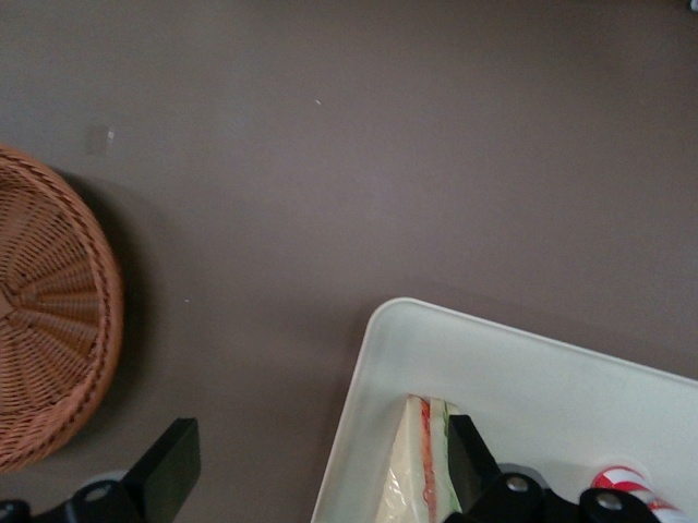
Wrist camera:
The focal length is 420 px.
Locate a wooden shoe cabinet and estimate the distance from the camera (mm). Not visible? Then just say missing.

missing

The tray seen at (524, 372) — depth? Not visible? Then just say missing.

371 millimeters

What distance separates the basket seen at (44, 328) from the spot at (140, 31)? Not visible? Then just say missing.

295 millimeters

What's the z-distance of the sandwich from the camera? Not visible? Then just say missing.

366 millimeters

